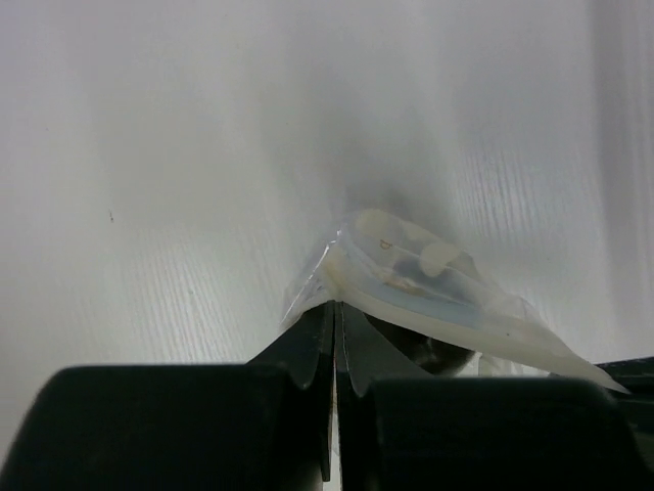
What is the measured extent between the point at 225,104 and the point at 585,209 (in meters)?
0.22

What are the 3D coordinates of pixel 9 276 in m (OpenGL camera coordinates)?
(-0.205, -0.019, -0.250)

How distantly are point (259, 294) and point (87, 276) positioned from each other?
0.359ft

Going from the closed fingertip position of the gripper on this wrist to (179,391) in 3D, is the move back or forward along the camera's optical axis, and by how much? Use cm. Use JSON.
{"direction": "back", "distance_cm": 11.6}

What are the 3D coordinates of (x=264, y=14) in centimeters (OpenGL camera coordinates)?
(-3.9, 13.4, -22.9)

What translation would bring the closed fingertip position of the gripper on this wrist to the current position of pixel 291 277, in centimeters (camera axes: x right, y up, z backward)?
(-2.5, 0.0, -9.3)

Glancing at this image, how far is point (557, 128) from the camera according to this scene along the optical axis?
0.748 feet

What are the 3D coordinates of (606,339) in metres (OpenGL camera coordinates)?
(0.165, -0.056, -0.238)

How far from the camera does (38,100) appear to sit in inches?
9.43

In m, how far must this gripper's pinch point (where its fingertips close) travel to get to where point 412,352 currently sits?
0.11

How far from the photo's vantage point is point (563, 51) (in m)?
0.22

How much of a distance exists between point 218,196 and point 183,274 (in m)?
0.05

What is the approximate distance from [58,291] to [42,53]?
0.14 meters

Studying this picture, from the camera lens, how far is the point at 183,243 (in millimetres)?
243

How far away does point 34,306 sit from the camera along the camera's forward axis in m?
0.25

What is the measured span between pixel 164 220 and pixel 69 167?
0.219 ft

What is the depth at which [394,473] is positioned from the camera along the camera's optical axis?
0.096ft

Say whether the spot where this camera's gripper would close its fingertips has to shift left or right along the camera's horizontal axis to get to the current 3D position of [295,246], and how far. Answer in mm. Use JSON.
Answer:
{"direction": "left", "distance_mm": 23}

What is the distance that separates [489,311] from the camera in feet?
0.79

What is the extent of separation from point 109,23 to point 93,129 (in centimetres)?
6.3

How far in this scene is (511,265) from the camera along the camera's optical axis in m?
0.24

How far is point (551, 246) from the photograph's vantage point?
0.23m
